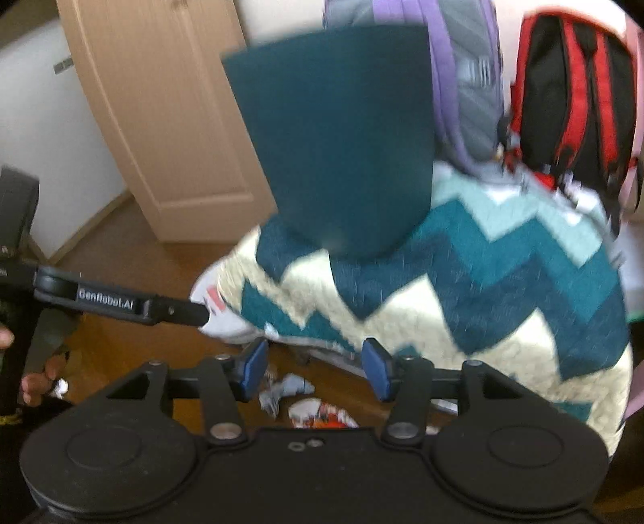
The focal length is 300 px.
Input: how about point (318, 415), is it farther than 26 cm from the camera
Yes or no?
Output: Yes.
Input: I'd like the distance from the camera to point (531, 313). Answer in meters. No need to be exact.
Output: 0.27 m.
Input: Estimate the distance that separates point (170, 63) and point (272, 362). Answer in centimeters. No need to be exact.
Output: 93 cm.
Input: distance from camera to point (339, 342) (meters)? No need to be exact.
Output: 0.48 m.
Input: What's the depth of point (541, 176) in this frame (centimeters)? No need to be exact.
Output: 41 cm.
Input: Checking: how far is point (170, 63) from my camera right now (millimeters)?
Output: 651 mm.
